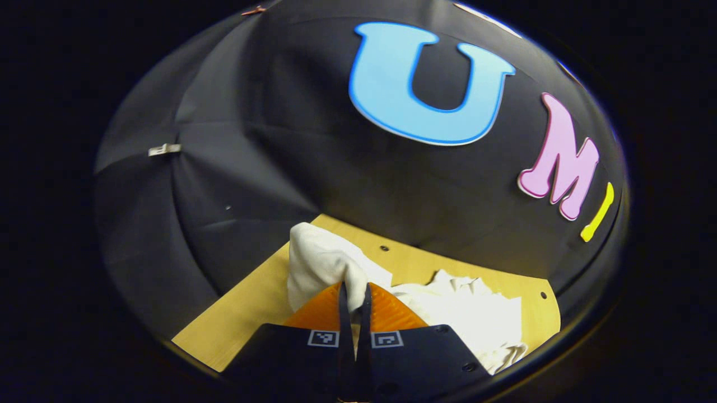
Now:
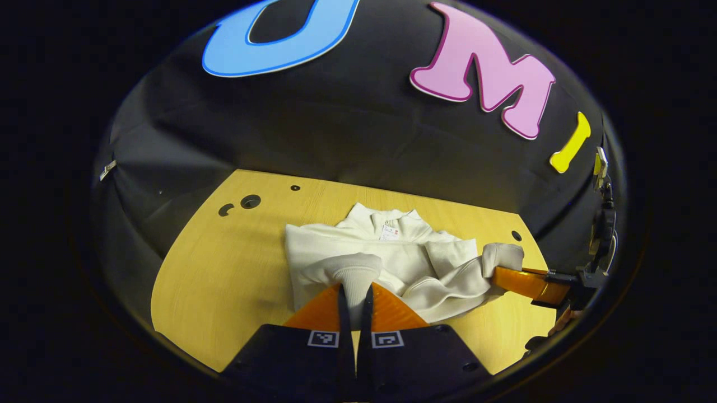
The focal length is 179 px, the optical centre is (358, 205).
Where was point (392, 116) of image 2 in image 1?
[494, 204]
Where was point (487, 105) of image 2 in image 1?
[554, 198]
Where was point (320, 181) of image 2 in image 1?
[404, 245]
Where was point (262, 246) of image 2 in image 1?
hidden
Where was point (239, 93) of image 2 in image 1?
[373, 144]
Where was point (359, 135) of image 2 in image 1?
[464, 215]
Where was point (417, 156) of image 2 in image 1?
[496, 236]
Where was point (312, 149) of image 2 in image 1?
[419, 218]
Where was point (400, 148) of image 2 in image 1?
[488, 229]
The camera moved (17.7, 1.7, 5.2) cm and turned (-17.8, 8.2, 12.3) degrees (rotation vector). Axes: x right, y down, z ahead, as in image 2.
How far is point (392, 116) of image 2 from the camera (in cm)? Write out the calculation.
In image 1: (494, 204)
Lens distortion: too large to triangulate
Depth by eye ≈ 27.7 cm
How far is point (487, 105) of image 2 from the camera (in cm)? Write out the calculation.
In image 1: (554, 198)
Lens distortion: too large to triangulate
Depth by eye ≈ 21.2 cm
